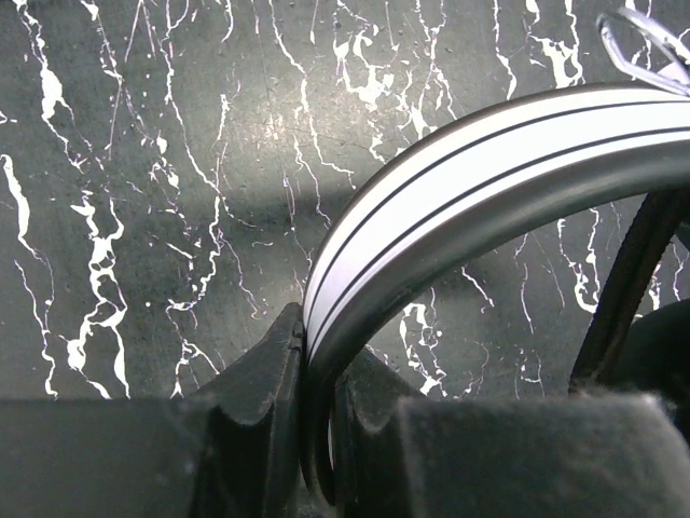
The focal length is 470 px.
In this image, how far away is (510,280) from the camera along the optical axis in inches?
13.24

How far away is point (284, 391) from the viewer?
8.2 centimetres

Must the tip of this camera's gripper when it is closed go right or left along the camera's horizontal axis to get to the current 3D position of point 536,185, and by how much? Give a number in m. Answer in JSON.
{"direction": "right", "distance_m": 0.041}

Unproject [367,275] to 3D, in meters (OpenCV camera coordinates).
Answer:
(0.004, 0.003, 0.087)

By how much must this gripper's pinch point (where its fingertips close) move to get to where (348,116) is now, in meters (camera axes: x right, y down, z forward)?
(0.011, -0.109, 0.147)

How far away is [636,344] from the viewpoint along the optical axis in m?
0.150

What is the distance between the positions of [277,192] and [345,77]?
8.3 cm

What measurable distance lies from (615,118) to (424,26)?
0.241 m

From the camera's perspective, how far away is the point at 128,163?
0.916 feet

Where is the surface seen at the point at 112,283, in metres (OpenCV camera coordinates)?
(-0.149, 0.015, 0.290)

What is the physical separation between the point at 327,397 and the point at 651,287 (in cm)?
35.2

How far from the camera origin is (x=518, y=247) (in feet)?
1.091

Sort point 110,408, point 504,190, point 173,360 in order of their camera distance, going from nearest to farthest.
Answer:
point 110,408
point 504,190
point 173,360

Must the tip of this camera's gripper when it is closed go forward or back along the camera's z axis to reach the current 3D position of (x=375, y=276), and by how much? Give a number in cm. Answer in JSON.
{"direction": "back", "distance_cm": 6.3}

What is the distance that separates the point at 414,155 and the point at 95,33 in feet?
0.825

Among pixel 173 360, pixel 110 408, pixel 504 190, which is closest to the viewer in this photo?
pixel 110 408

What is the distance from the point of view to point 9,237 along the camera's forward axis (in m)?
0.275

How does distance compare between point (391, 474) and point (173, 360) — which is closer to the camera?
point (391, 474)

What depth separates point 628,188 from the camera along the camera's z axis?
2.98 inches

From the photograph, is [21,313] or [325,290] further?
[21,313]

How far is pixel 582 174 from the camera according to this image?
0.077 meters

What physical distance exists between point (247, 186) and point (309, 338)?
0.209m

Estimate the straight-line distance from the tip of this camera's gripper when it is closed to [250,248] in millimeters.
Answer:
163

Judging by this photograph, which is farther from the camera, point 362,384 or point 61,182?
point 61,182

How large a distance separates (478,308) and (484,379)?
5.6cm

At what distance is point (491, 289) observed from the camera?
1.100ft

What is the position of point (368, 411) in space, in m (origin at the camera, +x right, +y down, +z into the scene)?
(0.004, 0.023, 0.071)
